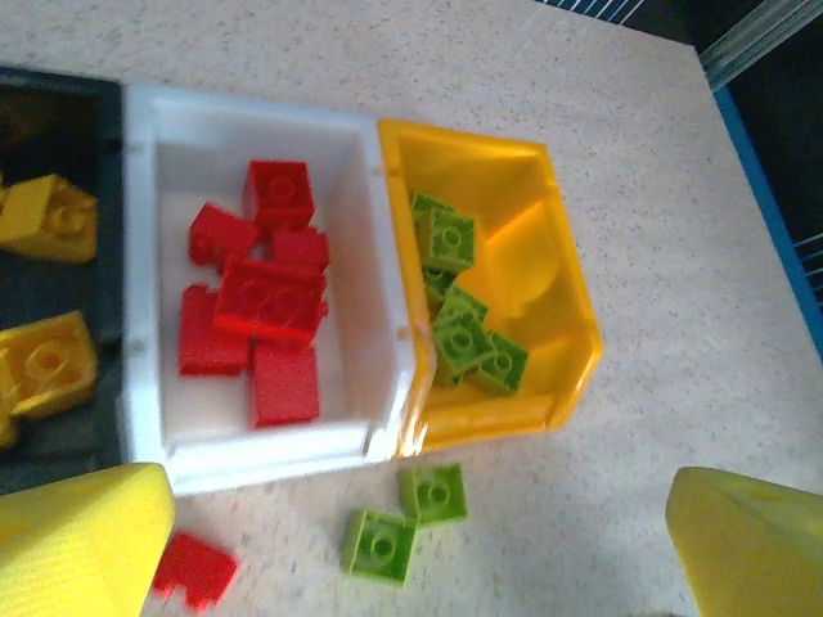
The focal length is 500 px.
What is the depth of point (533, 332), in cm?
33.1
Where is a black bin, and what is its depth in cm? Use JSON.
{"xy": [64, 289], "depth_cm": 25.3}
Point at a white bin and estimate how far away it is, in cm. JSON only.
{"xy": [139, 257], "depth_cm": 20.0}
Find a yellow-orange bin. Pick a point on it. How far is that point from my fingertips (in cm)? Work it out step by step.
Where the fingertips would meet: pixel (418, 491), depth ~ 9.3 cm
Yellow-orange bin: pixel (574, 328), depth ~ 29.8 cm
Ahead = object depth - fingertip depth = 29.8 - 9.3 = 20.5 cm
Right of the fingertips ~ 9.6 cm
Down from the fingertips ~ -2.2 cm
Distance = sqrt(ahead**2 + right**2 + down**2) = sqrt(20.5**2 + 9.6**2 + (-2.2)**2) = 22.7 cm
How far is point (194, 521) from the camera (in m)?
0.25
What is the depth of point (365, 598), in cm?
26.7
